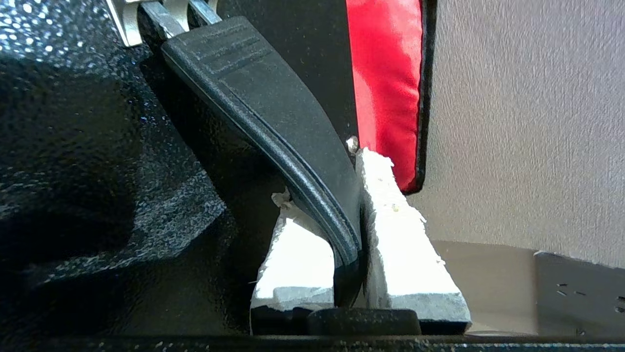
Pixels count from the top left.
How far is the spot at (482, 259) from where the picture was taken (centimetres)? No need to be exact. Reply in plain English.

Looks like 39 cm.

Based on this photo, what's the distance between the spot at (584, 242) and the spot at (431, 152) (centimetres)? No need to be exact. Reply in plain English.

Just about 17 cm.

For the spot at (584, 187) and the spot at (595, 315), which is farther from the camera? Reply in plain English.

That's the spot at (595, 315).

